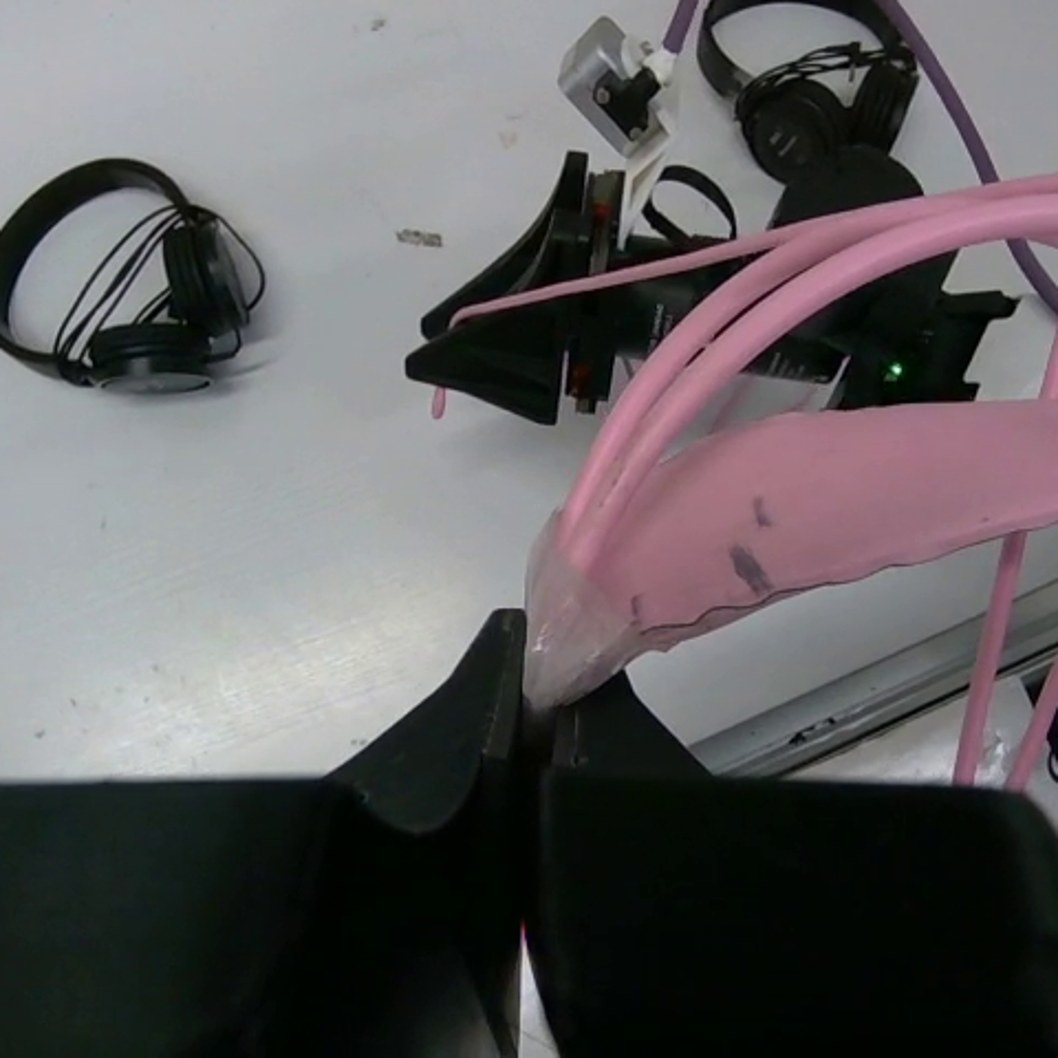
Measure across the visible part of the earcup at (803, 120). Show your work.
Actual size ≈ 6.6 cm
Opposite edges: (752, 155), (837, 99)
Size in the image = √((837 − 752)² + (155 − 99)²) = 102 px
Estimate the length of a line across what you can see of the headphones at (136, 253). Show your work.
Actual size ≈ 14.2 cm
Opposite edges: (73, 381), (172, 182)
Size in the image = √((172 − 73)² + (381 − 182)²) = 222 px
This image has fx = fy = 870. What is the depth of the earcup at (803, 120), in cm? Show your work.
Depth = focal length × actual size / size in the image = 870 × 6.6 / 102 = 56.3 cm
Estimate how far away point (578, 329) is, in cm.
38.7
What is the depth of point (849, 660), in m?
0.58
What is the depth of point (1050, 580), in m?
0.61
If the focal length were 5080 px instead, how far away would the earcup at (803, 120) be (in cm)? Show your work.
Depth = focal length × actual size / size in the image = 5080 × 6.6 / 102 = 328.7 cm
